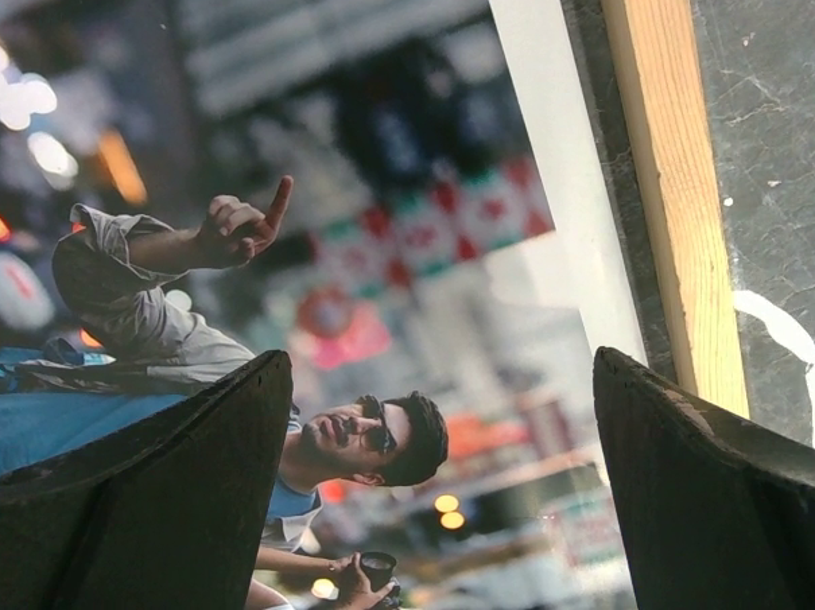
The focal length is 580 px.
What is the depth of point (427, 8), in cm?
14.6
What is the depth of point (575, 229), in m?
0.171
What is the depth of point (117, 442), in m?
0.087
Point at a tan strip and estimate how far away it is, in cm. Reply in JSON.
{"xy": [645, 4], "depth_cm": 13.3}
